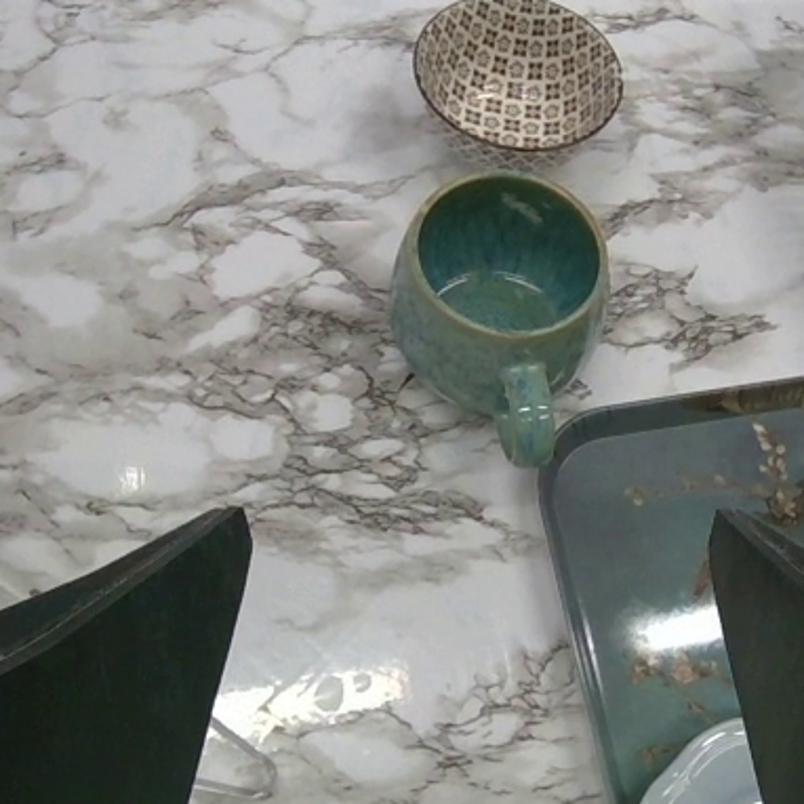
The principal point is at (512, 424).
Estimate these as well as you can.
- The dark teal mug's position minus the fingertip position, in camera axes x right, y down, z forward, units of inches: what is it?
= [0.0, -3.6, 11.8]
